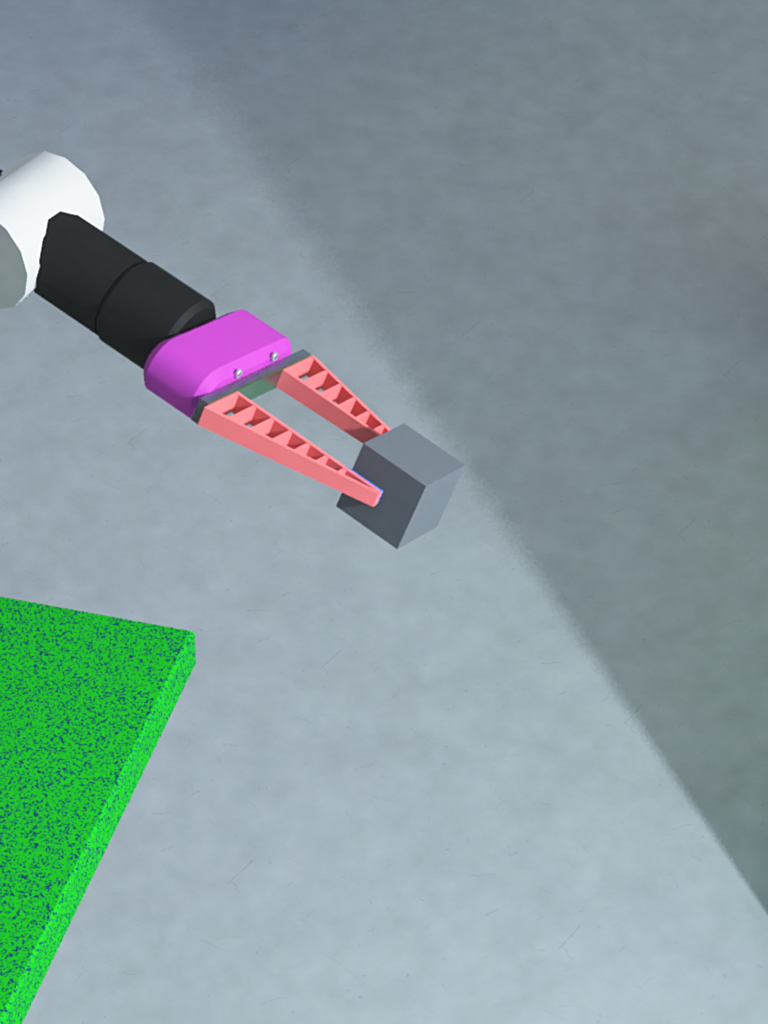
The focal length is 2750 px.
Find the distance between the cube at (404,485) and the camera. Answer in metres. Round it. Reply in plain English.
Measured from the camera, the cube at (404,485) is 1.3 m away.

Which of the two, point (199,361) or point (11,864), is further from the camera? Reply in plain English.
Of point (199,361) and point (11,864), the one with the larger depth is point (11,864).

Along the camera's optical axis, how much farther is point (565,74) than point (211,424)? Answer in metres. Round it. Reply in plain English.
Taking point (211,424) as the reference, point (565,74) is farther away by 2.8 m.

Looking at this photo, would you say point (150,951) is nearer to the camera than point (688,434)? Write 1 for yes and 0 for no.
1

Give an estimate of the distance between point (211,424) and the cube at (404,485). Answer in metres. Round it. Reply in plain English.
From point (211,424) to the cube at (404,485) it is 0.1 m.

Find the real distance, not the image one, between point (199,361) and point (11,864). Answer in metres. Round it. Reply in plain English.
Measured point to point, point (199,361) and point (11,864) are 0.4 m apart.

What distance separates point (106,207) from point (688,434)? Answer in metres. Round it. Reply in plain English.
The distance from point (106,207) to point (688,434) is 0.9 m.

